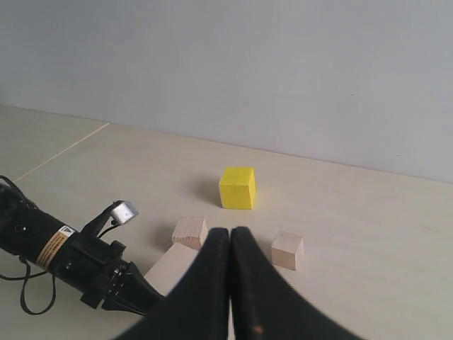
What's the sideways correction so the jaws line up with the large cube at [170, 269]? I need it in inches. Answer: The off-center distance of the large cube at [170, 269] from the gripper centerline is 2.9 in to the left.
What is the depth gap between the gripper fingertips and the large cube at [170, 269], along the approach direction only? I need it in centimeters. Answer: Along the tool axis, the large cube at [170, 269] sits beyond the tool tip by 29.5 cm.
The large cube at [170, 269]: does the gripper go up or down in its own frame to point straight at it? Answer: To aim directly at the large cube at [170, 269], the end effector must shift, in its own frame, down.
